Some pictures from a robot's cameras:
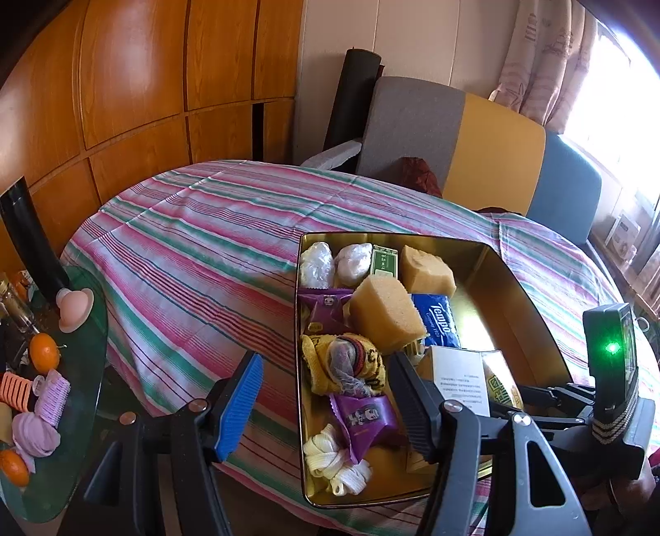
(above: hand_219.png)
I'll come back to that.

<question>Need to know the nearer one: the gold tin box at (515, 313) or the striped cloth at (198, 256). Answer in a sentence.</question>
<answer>The gold tin box is the nearer one.</answer>
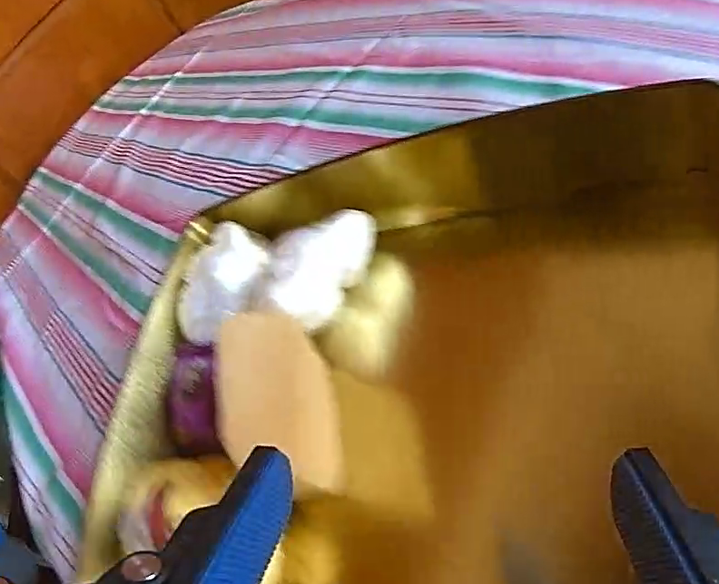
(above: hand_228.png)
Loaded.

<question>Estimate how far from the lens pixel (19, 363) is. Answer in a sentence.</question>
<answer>It's 40.4cm away.</answer>
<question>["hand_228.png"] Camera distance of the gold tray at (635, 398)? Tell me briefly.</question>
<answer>Looks like 17.2cm.</answer>
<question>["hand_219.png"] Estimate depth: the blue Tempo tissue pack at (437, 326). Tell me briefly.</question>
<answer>Estimated at 23.0cm.</answer>
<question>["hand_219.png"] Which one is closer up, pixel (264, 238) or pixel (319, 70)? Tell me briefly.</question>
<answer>Going with pixel (264, 238).</answer>
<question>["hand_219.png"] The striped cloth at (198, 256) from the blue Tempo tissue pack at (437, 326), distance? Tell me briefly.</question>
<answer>Roughly 30.4cm.</answer>
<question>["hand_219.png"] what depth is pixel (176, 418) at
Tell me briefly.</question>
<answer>Estimated at 6.4cm.</answer>
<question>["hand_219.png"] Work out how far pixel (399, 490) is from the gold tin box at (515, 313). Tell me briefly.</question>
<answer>Around 24.8cm, point to point.</answer>
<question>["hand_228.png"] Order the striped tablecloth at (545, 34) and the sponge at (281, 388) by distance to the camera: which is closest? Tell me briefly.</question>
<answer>The sponge, it seems.</answer>
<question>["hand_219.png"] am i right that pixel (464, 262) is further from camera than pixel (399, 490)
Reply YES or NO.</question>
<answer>YES</answer>
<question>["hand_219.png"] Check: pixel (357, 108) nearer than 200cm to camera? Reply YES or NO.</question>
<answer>YES</answer>
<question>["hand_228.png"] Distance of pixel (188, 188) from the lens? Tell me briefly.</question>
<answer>Roughly 40.2cm.</answer>
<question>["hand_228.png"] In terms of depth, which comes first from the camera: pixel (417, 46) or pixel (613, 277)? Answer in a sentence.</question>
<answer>Pixel (613, 277) is closer.</answer>
